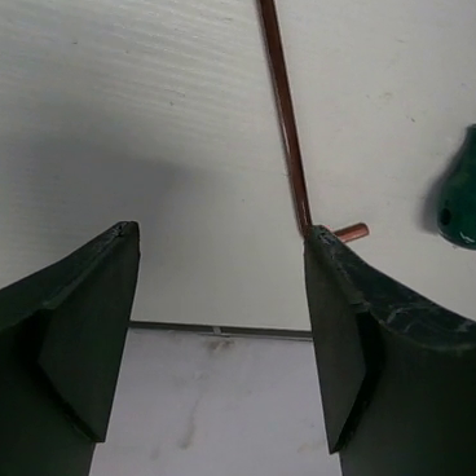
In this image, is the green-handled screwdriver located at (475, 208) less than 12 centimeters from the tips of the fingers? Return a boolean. False
